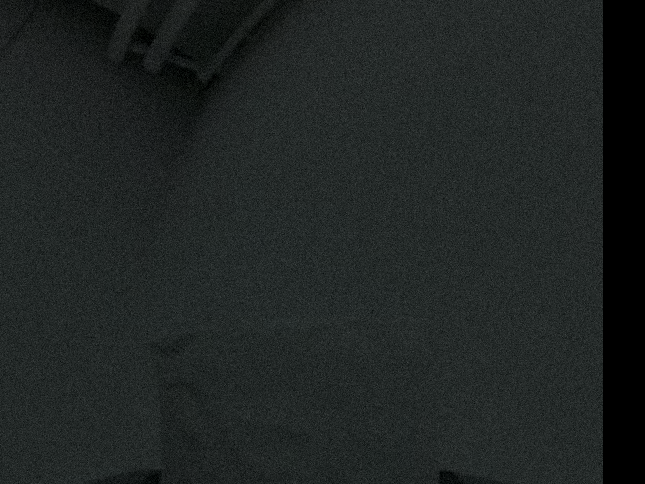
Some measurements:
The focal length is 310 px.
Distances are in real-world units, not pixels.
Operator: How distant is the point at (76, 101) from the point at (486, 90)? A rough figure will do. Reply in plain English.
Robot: approx 1480 millimeters
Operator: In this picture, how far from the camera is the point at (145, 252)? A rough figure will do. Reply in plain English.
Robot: About 1148 millimeters.
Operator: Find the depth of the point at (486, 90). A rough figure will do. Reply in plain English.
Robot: Somewhere near 268 millimeters.
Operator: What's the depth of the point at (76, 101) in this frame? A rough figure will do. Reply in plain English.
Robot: Roughly 1153 millimeters from the viewpoint.
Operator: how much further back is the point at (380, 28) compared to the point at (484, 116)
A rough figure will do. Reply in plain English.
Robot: Depth difference is 226 millimeters.
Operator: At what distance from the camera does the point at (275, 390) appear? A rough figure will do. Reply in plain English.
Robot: Around 56 millimeters.
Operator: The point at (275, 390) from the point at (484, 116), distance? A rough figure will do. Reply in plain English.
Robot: I get 297 millimeters.
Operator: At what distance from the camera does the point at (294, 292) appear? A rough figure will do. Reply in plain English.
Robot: About 345 millimeters.
